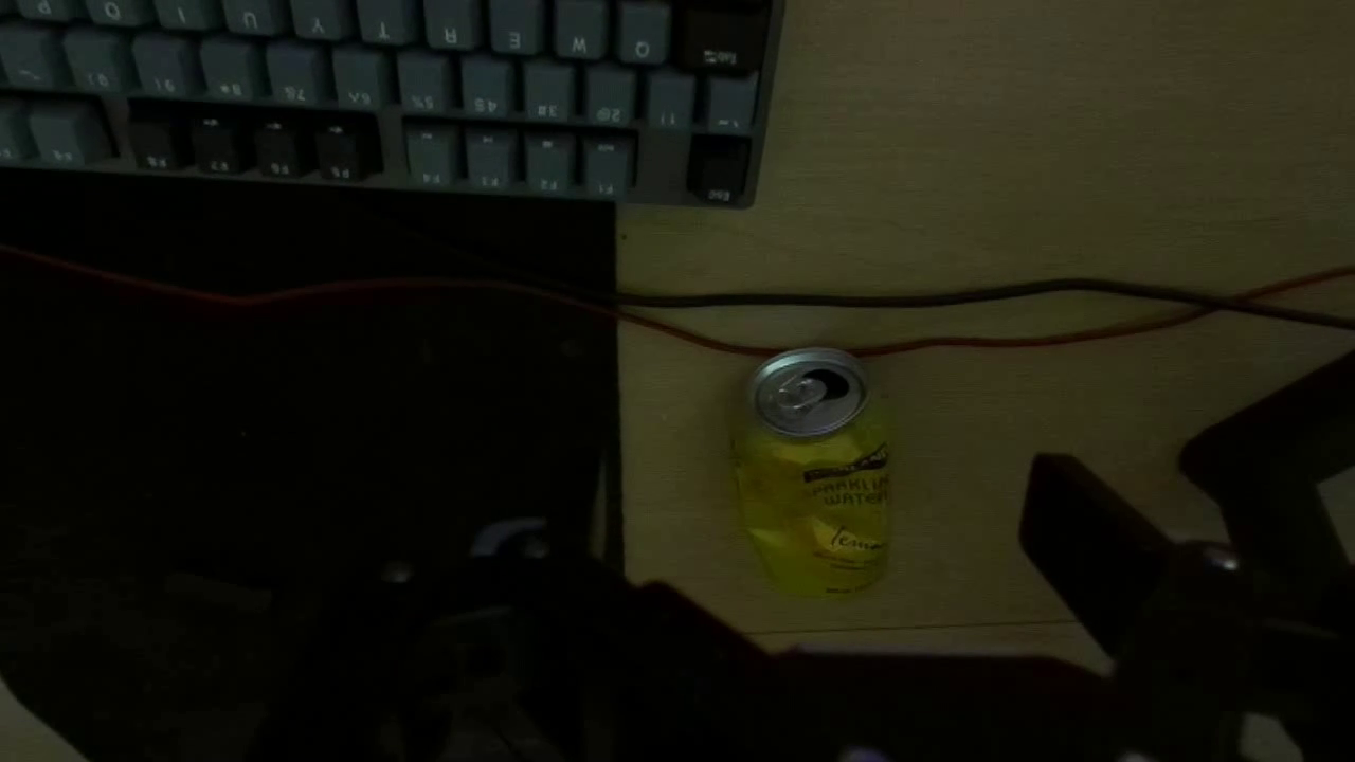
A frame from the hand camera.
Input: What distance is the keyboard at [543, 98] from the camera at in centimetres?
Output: 26.2
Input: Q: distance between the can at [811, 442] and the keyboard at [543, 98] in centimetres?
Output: 17.0
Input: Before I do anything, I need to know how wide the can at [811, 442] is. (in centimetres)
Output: 6.8
